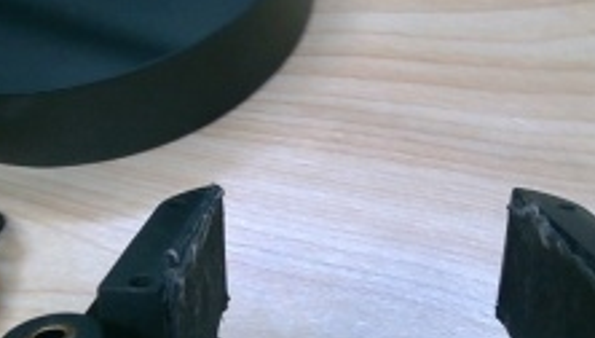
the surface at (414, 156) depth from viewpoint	0.164 m
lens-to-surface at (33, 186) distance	0.168 m
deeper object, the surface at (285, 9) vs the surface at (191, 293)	The surface at (285, 9)
